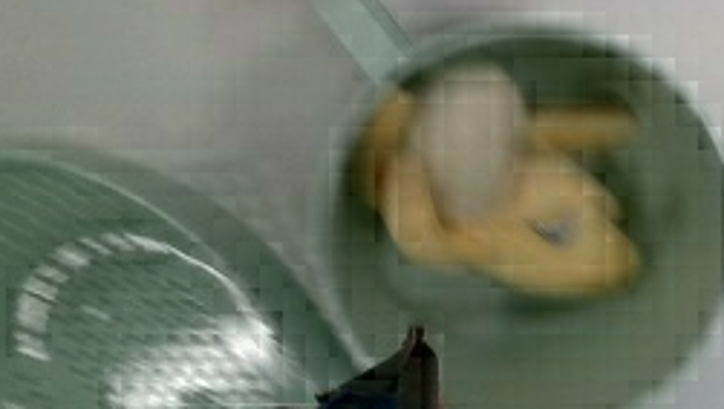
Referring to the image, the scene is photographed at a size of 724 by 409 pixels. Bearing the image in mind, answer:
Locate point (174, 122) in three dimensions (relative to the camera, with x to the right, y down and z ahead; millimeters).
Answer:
(-69, -31, 342)

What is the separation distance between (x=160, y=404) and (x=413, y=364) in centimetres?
20.7

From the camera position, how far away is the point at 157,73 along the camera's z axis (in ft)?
1.14

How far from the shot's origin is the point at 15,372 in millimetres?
332

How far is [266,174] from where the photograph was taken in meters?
0.33

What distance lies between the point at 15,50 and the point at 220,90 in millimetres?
80

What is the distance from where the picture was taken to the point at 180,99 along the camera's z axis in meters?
0.34

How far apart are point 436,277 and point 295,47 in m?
0.10

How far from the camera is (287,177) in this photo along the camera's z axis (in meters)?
0.33

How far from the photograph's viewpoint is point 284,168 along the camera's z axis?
0.33 meters

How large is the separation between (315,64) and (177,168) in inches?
2.52

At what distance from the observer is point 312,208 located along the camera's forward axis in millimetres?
329

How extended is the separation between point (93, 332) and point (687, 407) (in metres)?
0.21

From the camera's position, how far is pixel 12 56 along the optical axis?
0.36 metres

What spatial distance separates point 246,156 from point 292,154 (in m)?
0.02

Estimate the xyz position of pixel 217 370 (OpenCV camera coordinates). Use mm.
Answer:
(-51, 59, 324)

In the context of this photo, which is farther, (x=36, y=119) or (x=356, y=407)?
(x=36, y=119)

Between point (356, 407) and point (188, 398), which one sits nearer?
point (356, 407)

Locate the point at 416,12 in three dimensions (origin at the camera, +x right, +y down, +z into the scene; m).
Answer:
(0.021, -0.073, 0.336)

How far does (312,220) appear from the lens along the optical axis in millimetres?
328
